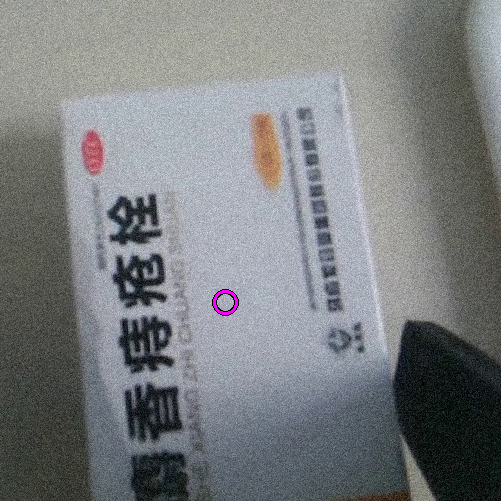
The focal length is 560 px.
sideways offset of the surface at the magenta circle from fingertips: Right 0.3 inches.
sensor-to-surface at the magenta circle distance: 3.8 inches.
